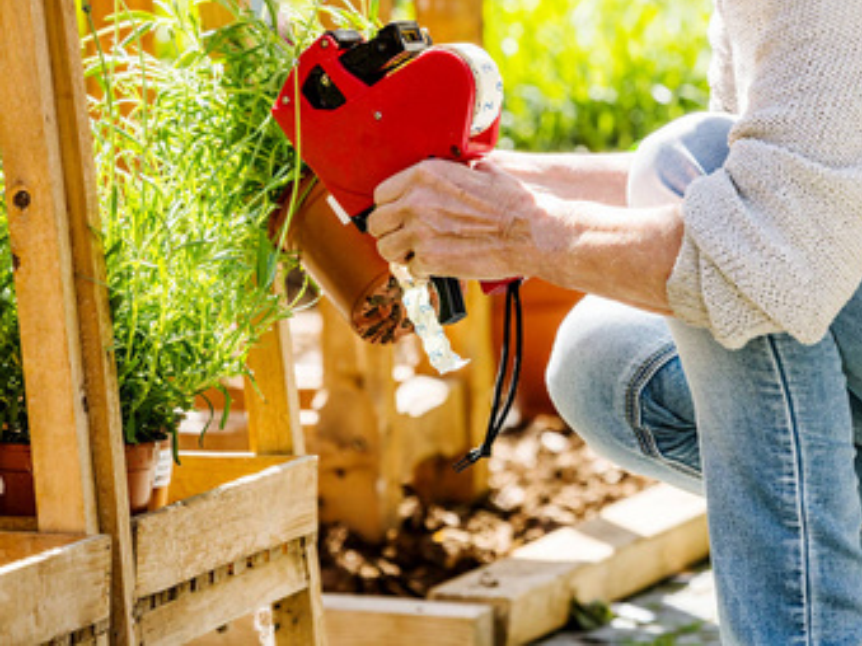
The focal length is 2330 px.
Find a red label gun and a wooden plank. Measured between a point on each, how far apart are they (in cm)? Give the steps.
Red label gun: pixel (395, 133), depth: about 141.6 cm
Wooden plank: pixel (230, 512), depth: about 142.4 cm
Offset across the image: about 25.3 cm
Depth offset = 142.4 - 141.6 = 0.8 cm
Distance = sqrt(offset across the image^2 + depth offset^2) = sqrt(25.3^2 + 0.8^2) = 25.3 cm
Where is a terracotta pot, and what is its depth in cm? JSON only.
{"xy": [342, 260], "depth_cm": 146.0}
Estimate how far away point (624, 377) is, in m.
1.596
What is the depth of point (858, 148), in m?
1.325
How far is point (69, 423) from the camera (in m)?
1.312
